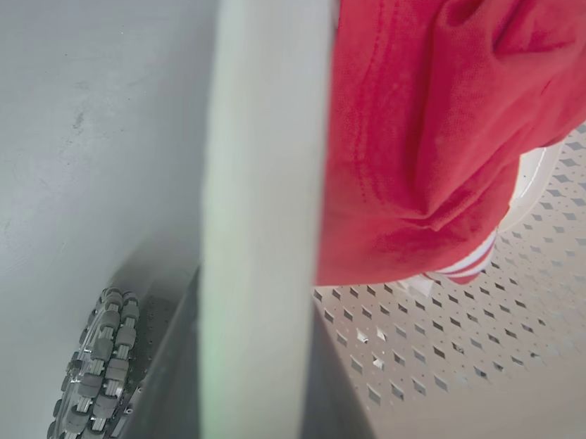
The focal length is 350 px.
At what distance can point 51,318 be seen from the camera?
433 mm

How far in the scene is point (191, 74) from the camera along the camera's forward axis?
376 millimetres

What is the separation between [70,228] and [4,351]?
0.20m

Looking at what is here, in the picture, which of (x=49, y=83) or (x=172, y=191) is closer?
(x=49, y=83)

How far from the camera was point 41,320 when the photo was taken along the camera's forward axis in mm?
429

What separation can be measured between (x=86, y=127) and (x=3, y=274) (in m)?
0.21

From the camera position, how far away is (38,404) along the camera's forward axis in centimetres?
47.2

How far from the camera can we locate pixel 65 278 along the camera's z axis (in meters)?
0.42

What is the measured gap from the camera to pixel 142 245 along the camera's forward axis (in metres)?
0.44

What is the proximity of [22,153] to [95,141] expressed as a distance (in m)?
0.08

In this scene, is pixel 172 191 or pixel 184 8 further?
pixel 172 191

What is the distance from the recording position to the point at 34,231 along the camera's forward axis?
38.4cm

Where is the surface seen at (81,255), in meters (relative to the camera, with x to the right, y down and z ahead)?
(-0.266, 0.045, 0.416)

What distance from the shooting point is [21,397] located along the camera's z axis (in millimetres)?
459

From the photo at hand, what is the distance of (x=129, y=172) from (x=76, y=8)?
0.18 m

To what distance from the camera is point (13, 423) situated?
46.8cm

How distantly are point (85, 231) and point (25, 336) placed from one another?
17.6 cm

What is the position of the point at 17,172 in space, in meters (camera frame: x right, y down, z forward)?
(-0.306, -0.052, 0.353)

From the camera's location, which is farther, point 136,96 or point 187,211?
point 187,211

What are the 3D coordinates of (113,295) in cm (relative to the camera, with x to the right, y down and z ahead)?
(-19.9, 8.5, 37.3)

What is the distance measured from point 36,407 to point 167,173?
1.321ft
